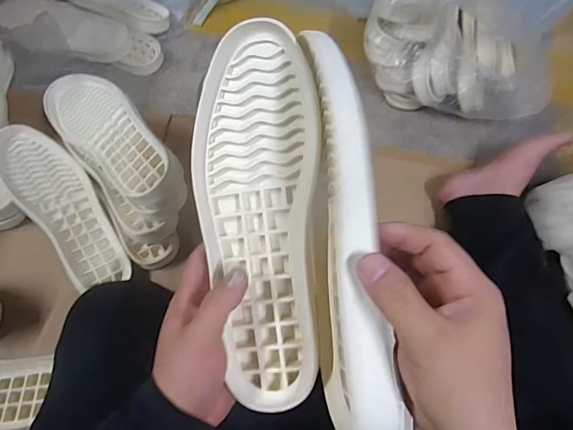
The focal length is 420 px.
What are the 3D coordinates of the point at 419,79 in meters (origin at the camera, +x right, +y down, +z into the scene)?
(0.213, -0.219, 0.677)

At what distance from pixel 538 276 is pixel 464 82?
0.32 m

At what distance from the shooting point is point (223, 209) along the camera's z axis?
328mm

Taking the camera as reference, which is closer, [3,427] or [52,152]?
[3,427]

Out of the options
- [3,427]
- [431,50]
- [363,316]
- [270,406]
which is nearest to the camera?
[363,316]

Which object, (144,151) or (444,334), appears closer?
(444,334)

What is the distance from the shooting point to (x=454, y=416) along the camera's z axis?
22.0cm

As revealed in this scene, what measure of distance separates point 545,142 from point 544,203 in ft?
0.31

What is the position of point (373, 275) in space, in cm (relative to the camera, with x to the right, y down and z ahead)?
(4.9, 3.4, 23.8)

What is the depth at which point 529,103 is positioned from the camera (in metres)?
0.68

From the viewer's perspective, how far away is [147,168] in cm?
49.8

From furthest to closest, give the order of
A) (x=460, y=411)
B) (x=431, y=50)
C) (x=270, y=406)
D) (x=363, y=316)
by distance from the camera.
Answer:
(x=431, y=50) → (x=270, y=406) → (x=363, y=316) → (x=460, y=411)

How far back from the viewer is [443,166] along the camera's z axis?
2.270 feet

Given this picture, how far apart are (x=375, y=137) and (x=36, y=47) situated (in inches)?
23.80

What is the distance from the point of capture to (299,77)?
318 millimetres

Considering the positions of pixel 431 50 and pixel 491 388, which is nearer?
pixel 491 388

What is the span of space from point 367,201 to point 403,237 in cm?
3.6

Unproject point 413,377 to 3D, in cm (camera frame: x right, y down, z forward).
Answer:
(6.8, 8.8, 22.7)

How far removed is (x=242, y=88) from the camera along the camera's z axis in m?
0.33

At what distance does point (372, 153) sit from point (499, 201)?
21.3 centimetres

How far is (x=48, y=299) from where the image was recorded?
1.875 feet

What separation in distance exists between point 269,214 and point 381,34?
49.1cm

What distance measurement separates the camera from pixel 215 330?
0.28 m
